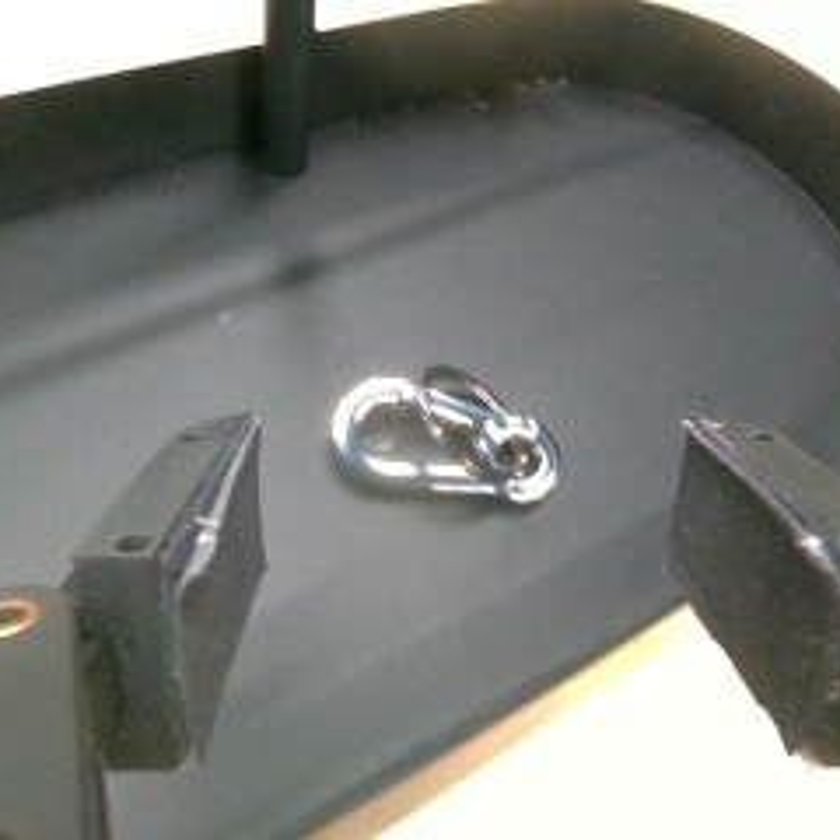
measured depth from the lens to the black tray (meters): 0.215
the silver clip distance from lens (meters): 0.165
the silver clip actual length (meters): 0.048
